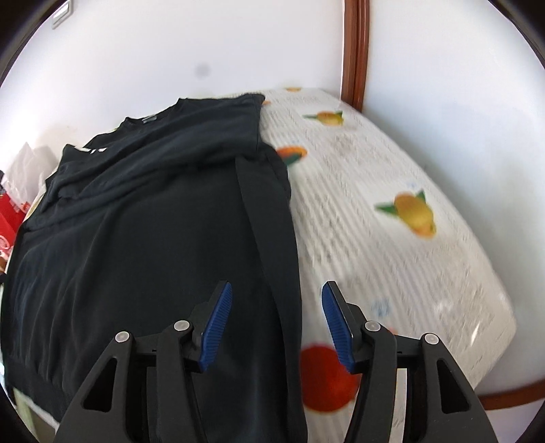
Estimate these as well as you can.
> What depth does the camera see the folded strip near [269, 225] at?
0.168 meters or so.
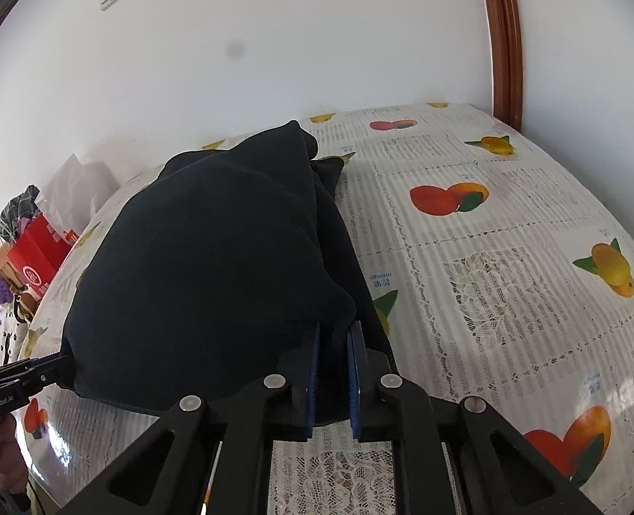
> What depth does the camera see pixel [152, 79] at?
0.447 meters or so.
